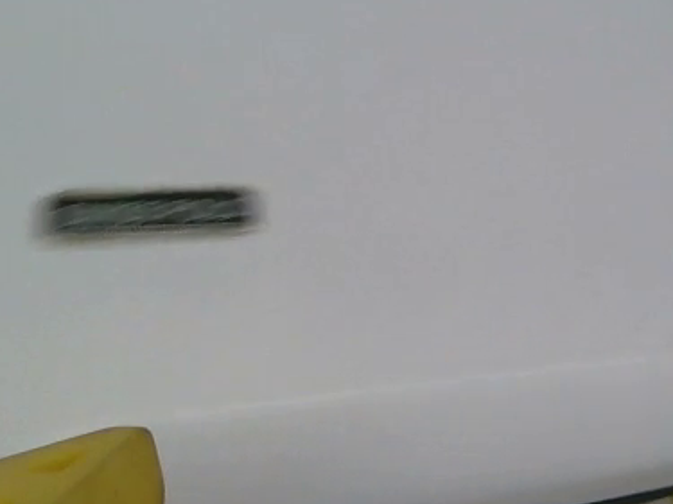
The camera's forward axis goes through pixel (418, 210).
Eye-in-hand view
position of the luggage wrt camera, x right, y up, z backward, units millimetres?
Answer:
(-8, 26, -232)
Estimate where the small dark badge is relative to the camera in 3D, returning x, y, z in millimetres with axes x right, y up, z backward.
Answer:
(-74, 0, -195)
